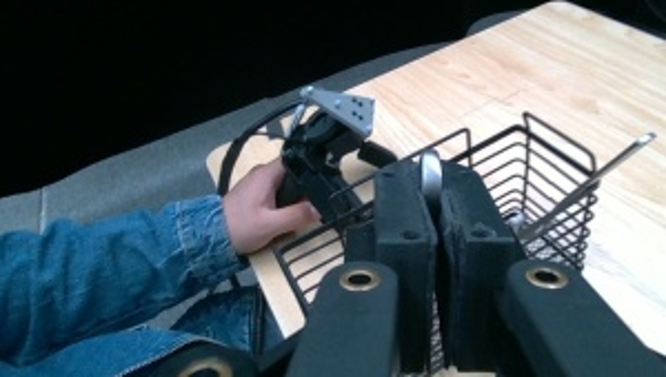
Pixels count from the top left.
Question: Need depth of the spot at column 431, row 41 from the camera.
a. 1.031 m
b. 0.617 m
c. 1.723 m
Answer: c.

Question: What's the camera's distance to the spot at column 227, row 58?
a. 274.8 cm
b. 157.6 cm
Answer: b.

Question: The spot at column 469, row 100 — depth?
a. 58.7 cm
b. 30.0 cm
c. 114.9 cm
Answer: a.

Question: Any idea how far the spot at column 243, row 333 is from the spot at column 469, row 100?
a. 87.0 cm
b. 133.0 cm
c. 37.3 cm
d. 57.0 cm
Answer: c.

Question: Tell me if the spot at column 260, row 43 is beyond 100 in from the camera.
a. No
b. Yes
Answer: a.

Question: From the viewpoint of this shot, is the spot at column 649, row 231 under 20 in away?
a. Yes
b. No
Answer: a.

